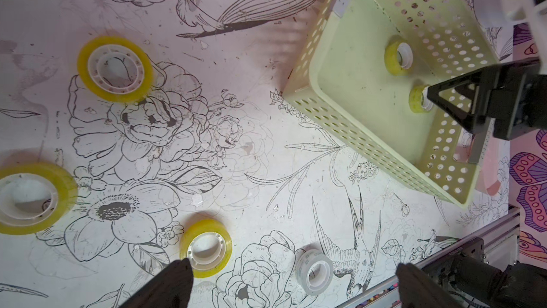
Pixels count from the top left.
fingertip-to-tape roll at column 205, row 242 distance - 0.16 m
